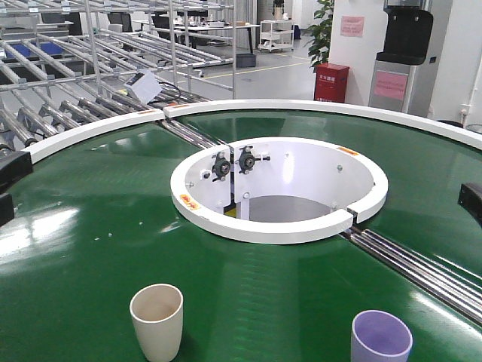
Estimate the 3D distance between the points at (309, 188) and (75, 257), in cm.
85.5
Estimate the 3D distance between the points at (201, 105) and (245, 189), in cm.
58.3
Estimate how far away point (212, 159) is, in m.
1.253
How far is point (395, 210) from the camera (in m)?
1.007
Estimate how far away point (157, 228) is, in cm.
92.8
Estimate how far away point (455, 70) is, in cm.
329.3
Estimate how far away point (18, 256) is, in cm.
82.5
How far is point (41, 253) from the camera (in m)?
0.835
